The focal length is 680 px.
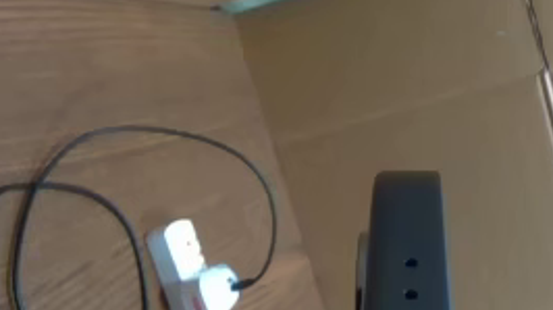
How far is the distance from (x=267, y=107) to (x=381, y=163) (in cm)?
20.5

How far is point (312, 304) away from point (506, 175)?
0.37m

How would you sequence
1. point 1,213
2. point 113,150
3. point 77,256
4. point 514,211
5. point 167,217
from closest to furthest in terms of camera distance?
point 1,213, point 77,256, point 113,150, point 167,217, point 514,211

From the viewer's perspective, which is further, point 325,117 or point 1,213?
point 325,117

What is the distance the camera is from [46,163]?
634 mm

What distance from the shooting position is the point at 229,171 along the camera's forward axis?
3.105 ft

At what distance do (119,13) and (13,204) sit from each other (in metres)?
0.30

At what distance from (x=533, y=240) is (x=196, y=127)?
1.724 ft

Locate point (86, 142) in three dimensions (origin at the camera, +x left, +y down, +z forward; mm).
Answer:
(176, -12, 692)

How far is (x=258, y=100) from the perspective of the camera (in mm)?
1104

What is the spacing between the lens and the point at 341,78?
1061 millimetres

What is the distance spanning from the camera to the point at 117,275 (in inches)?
26.64

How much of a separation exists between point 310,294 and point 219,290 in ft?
1.27

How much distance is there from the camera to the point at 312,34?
3.501 feet

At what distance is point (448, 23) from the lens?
99.3 cm

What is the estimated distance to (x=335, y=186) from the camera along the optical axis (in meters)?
1.09

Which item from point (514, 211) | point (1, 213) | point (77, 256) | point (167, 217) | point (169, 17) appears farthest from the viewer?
point (514, 211)

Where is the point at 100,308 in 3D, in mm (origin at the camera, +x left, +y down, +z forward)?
(153, 138, 644)

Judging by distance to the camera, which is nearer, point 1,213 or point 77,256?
point 1,213

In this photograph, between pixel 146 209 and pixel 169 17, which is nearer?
pixel 146 209

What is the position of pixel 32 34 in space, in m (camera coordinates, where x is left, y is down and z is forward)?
(0.214, -0.109, 0.665)

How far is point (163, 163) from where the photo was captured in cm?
80.1

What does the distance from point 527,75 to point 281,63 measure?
1.256 feet
